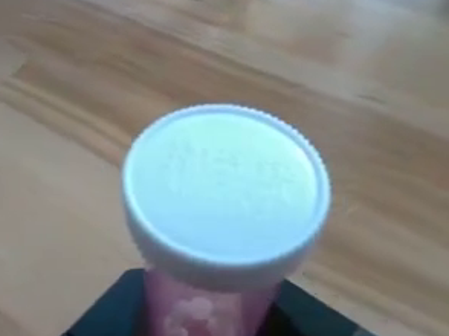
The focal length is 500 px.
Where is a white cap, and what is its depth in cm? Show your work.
Location: (226, 180)
Opposite edges: (124, 197), (329, 197)
Size in pixels = 329 - 124 = 205 px
True size ≈ 2.6 cm
Depth = focal length * true size / size in pixels = 500 * 2.6 / 205 = 6.3 cm
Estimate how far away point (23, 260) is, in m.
0.130
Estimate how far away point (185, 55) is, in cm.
17.6
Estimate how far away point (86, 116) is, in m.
0.160
